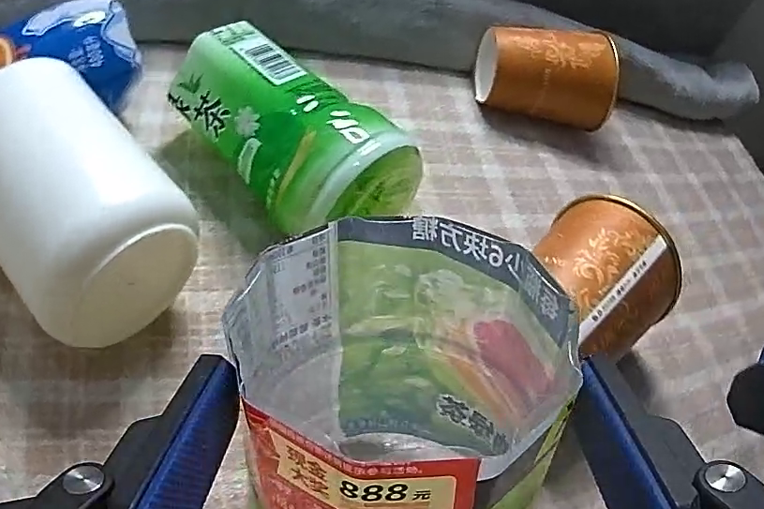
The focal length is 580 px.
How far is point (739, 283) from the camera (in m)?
0.337
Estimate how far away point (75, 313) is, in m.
0.156
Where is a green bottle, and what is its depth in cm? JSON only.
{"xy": [320, 157], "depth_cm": 21.2}
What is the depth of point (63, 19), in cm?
21.0
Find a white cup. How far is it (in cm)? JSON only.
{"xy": [69, 203], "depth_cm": 15.1}
